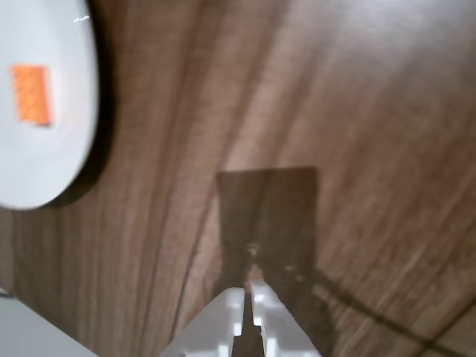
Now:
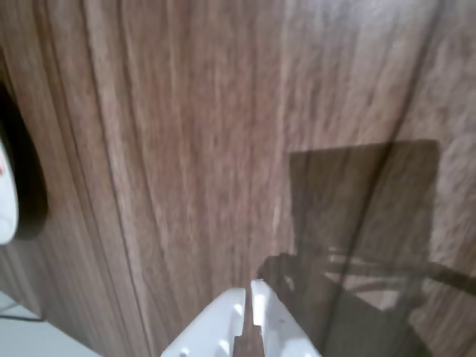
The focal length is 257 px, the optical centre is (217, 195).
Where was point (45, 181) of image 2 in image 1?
[108, 152]
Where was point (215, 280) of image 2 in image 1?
[300, 304]
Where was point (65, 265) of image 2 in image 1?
[88, 245]
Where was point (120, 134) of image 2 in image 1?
[252, 135]
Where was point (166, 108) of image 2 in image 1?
[334, 128]
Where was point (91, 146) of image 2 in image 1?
[202, 134]
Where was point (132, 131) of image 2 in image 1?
[271, 136]
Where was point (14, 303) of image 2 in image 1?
out of view
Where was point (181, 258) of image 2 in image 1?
[267, 275]
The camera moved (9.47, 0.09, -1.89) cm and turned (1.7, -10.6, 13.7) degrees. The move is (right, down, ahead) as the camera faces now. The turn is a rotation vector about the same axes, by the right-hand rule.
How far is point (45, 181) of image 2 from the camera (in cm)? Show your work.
Same point in image 1: (108, 152)
Lens distortion: small
With the camera's turn undone = (108, 152) rotated by (-1.7, 10.6, -13.7) degrees = (155, 182)
Disparity in x = 155 - 45 = 110 px
Pixels from centre = 155 - 217 = -62 px
Depth = (focal length * move right - pixels from centre * move ahead) / disparity = (257 * 9.47 - (-62) * (-1.89)) / 110 = (2433.79 - 117.18) / 110 = 2316.61 / 110 = 21.1 cm
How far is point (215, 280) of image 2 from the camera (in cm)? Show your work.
Same point in image 1: (300, 304)
Lens distortion: small
With the camera's turn undone = (300, 304) rotated by (-1.7, 10.6, -13.7) degrees = (386, 292)
Disparity in x = 386 - 215 = 171 px
Pixels from centre = 386 - 217 = 169 px
Depth = (focal length * move right - pixels from centre * move ahead) / disparity = (257 * 9.47 - 169 * (-1.89)) / 171 = (2433.79 - (-319.41)) / 171 = 2753.2 / 171 = 16.1 cm
